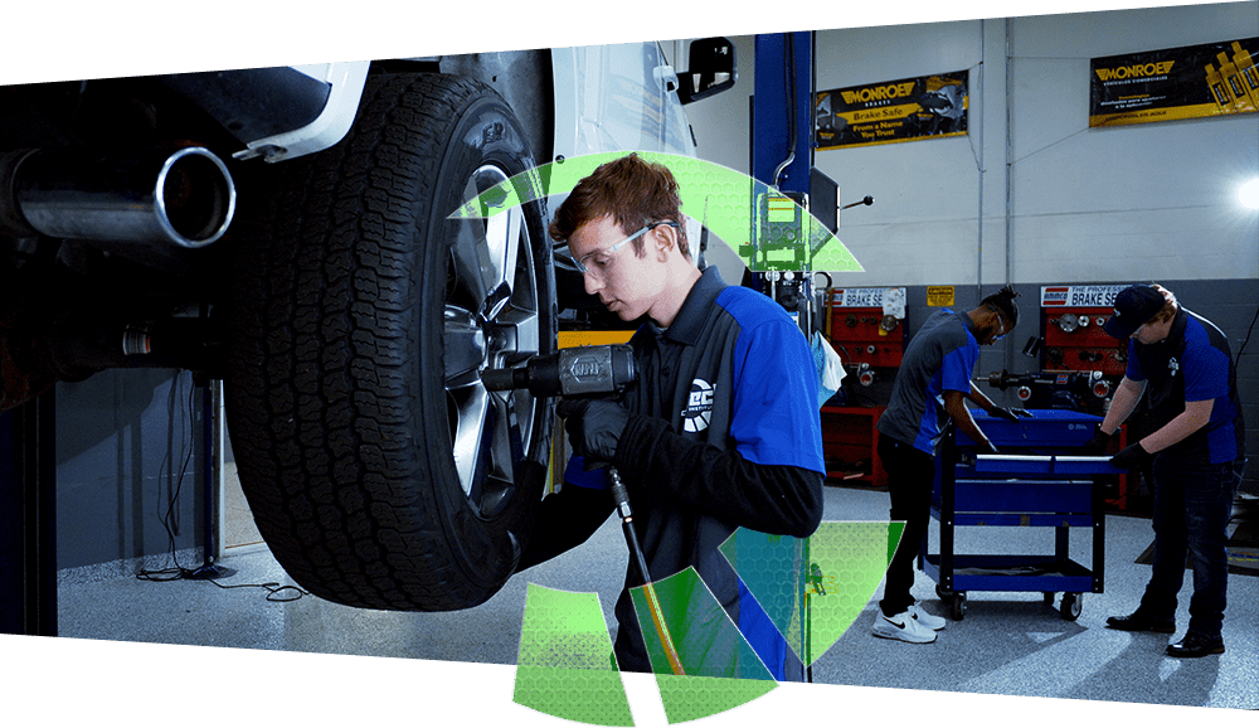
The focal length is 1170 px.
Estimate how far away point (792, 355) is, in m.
4.12
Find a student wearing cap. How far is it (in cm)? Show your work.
Pixel: (1180, 459)
Opposite edges: (1165, 290), (1195, 655)
Apparent size = √((1195 − 1165)² + (655 − 290)²) = 366 px
True size ≈ 153.2 cm
Distance from the camera = focal length × true size / apparent size = 1170 × 153.2 / 366 = 489.7 cm
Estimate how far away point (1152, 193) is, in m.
4.91
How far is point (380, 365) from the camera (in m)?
3.72
